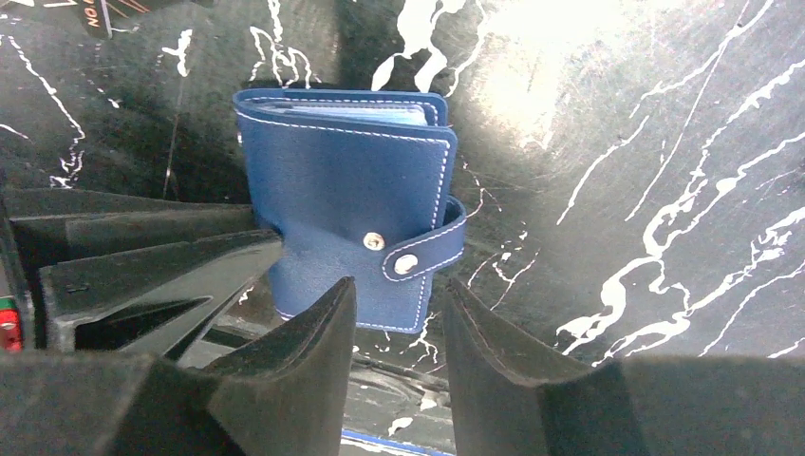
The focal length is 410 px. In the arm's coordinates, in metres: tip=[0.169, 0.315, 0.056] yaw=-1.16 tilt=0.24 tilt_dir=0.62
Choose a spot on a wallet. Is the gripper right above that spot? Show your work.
Wallet: pixel (350, 149)
Where the gripper would land: (400, 253)
Error right in the picture: about -0.017 m
Error up in the picture: about 0.043 m
Picture right, in the arm's axes = (cos(yaw), sin(yaw)) = (cos(-1.16), sin(-1.16)) = (0.399, -0.917)
Picture up, in the arm's axes = (-sin(yaw), cos(yaw)) = (0.917, 0.399)
Move = error right * picture right + error up * picture up = -0.017 * (0.399, -0.917) + 0.043 * (0.917, 0.399) = (0.033, 0.033) m
Target = tip + move = (0.169, 0.315) + (0.033, 0.033) = (0.202, 0.348) m
Length of the move = sqrt(0.033^2 + 0.033^2) = 0.047 m
Lined up (within 0.02 m)? 0.047 >= 0.02, so no
